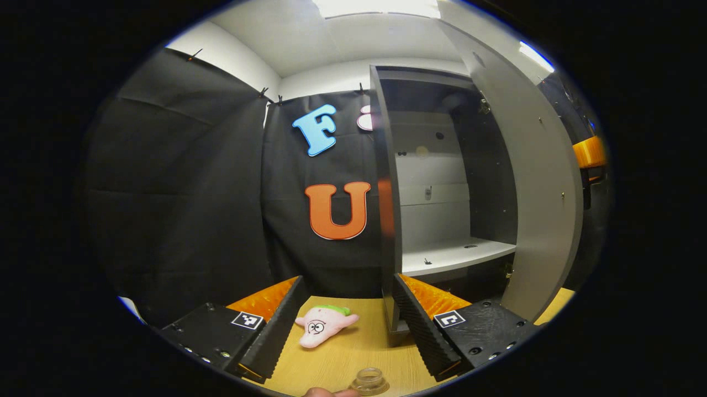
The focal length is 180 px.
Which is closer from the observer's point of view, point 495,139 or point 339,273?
point 495,139

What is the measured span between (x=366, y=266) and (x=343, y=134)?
2.393ft

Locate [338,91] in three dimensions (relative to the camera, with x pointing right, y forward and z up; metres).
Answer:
(-0.084, 0.914, 0.784)

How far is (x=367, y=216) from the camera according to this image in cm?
75.0

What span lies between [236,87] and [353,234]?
3.567 feet

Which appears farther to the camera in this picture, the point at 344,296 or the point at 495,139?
the point at 344,296

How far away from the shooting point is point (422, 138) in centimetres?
61.2

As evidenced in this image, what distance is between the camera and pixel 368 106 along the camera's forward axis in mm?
872

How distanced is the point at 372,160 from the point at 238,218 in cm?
68.3

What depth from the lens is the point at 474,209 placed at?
1.754 feet

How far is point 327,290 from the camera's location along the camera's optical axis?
2.385 feet

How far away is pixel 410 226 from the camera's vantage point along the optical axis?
22.39 inches

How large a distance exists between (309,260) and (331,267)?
0.346 feet

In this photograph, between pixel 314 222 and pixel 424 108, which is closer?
pixel 424 108

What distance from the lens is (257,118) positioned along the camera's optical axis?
77.4cm

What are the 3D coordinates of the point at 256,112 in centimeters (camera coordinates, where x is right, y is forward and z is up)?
(-53.7, 77.0, 56.4)

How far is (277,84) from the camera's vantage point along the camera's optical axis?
1389mm
